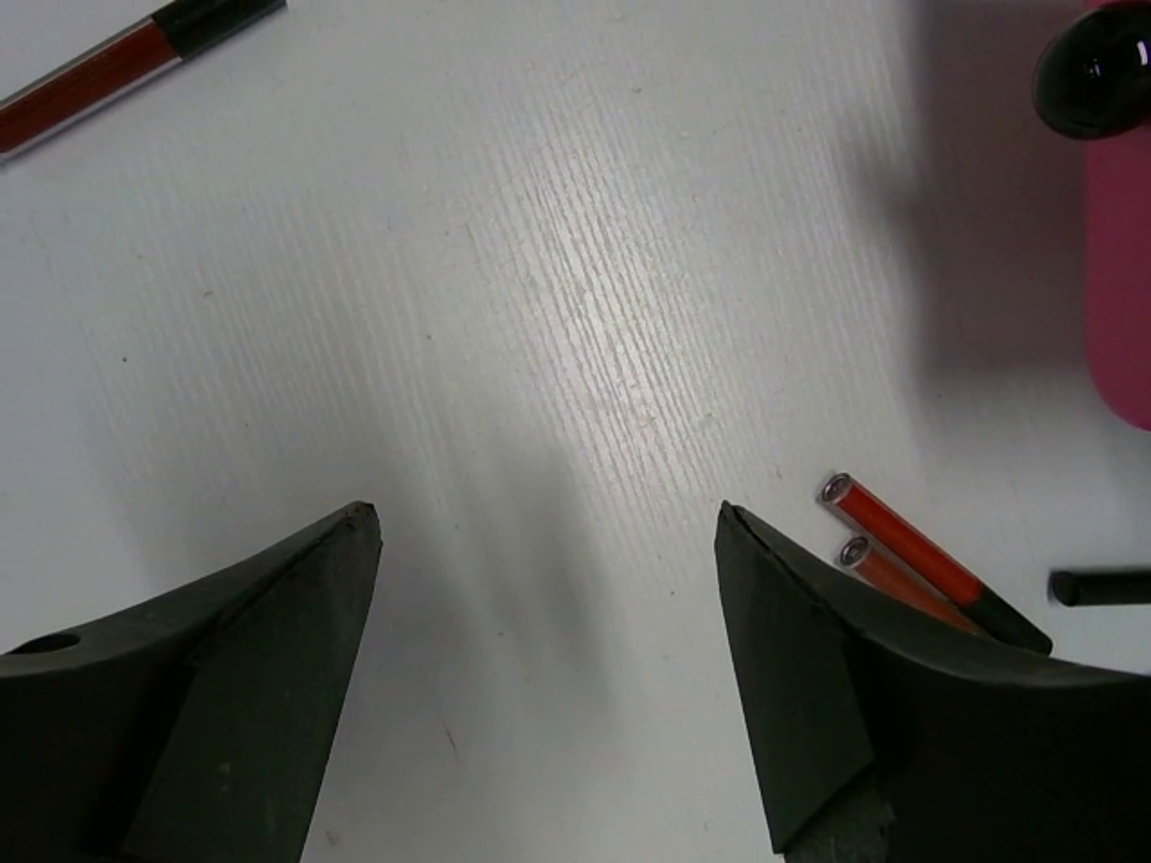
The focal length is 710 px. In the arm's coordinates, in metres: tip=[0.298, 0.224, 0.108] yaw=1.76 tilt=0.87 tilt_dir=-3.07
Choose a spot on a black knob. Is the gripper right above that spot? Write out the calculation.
Black knob: pixel (1092, 72)
Going straight down, the gripper lands at: (521, 483)
Error right in the image ≈ 0.130 m
Error up in the image ≈ 0.105 m
Image right, in the arm's axes = (cos(yaw), sin(yaw)) = (cos(1.76), sin(1.76)) = (-0.188, 0.982)
Image up, in the arm's axes = (-sin(yaw), cos(yaw)) = (-0.982, -0.188)
Move = error right × image right + error up × image up = 0.130 × (-0.188, 0.982) + 0.105 × (-0.982, -0.188) = (-0.128, 0.108) m
New position = tip + move = (0.298, 0.224) + (-0.128, 0.108) = (0.170, 0.332) m
Length of the move = √((-0.128)² + 0.108²) = 0.167 m
Lined up (within 0.02 m)? 0.167 ≥ 0.02, so no
